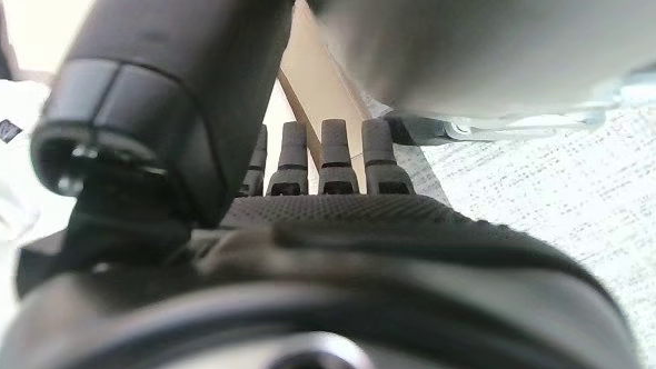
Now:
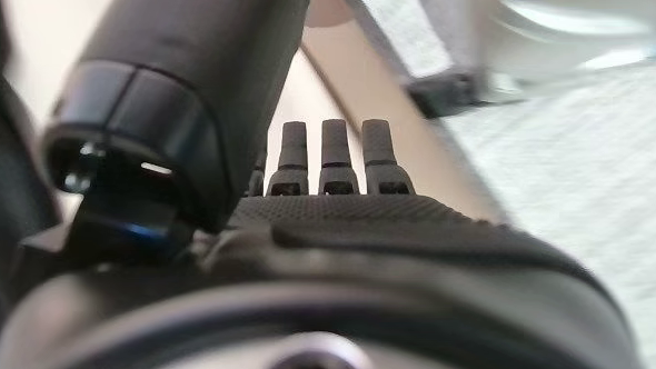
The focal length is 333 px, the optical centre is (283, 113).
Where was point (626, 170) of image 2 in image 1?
[601, 227]
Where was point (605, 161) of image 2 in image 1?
[581, 215]
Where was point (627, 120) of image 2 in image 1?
[608, 178]
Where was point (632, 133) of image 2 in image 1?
[611, 191]
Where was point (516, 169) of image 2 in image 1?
[492, 211]
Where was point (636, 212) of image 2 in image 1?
[605, 269]
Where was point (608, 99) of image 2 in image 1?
[592, 154]
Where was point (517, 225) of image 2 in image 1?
hidden
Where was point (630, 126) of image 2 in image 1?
[611, 183]
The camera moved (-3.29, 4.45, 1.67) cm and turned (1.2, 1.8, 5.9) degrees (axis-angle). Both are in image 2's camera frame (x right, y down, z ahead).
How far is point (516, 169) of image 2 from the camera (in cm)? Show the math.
Same point in image 1: (492, 211)
Lens distortion: small
With the camera's turn undone = (492, 211) rotated by (-1.2, -1.8, -5.9) degrees = (488, 195)
Shift in x = 488 − 516 = -28 px
Pixels from centre = 488 − 283 = 205 px
Depth = (focal length × move right − pixels from centre × move ahead) / shift = (333 × (-3.29) − 205 × 1.67) / (-28) = (-1095.57 − 342.35) / (-28) = -1437.92 / (-28) = 51.4 cm
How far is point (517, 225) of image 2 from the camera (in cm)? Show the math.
Same point in image 1: hidden, so can't triangulate
Depth by eye ≈ 50.4 cm
